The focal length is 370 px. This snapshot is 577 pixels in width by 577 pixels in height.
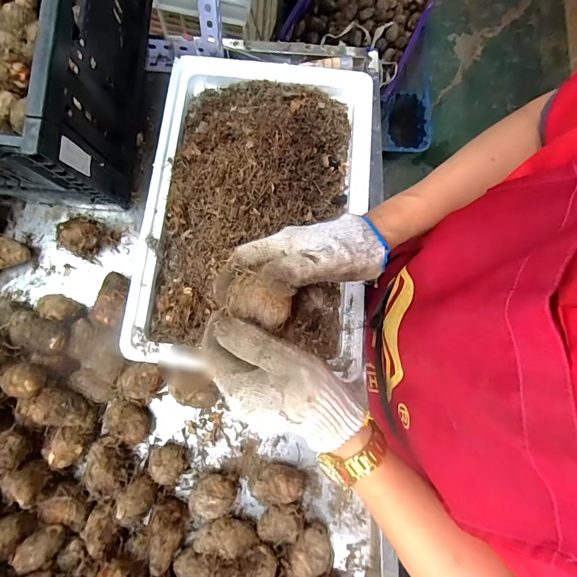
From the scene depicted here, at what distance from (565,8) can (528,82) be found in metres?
0.356

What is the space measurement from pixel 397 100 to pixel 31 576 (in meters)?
1.486

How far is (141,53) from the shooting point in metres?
0.515

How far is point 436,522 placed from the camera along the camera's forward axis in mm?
286

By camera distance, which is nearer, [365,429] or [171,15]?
[365,429]

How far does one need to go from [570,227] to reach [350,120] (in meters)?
0.401

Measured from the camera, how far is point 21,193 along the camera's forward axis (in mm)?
463

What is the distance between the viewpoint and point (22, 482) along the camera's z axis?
1.283 ft

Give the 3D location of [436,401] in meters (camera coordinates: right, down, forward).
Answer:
(0.106, 0.080, 0.279)

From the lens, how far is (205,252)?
1.494ft

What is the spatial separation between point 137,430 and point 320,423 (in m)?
0.264

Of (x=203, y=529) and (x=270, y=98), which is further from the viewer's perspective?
(x=270, y=98)

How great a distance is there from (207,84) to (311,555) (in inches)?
24.72

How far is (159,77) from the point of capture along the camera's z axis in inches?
21.90

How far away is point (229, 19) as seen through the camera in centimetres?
69.9

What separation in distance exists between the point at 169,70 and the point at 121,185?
0.224 meters

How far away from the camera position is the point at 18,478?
0.391 metres

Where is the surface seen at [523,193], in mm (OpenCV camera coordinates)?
(159, -66, 255)

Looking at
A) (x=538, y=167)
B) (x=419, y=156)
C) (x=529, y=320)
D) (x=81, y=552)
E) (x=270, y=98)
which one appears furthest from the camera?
(x=419, y=156)

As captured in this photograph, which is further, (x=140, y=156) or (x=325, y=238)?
(x=140, y=156)

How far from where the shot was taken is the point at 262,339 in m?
0.276

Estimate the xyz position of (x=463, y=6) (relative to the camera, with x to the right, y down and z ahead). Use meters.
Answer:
(0.706, -1.147, 1.444)

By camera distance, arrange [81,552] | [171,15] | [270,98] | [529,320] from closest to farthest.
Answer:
[529,320] < [81,552] < [270,98] < [171,15]
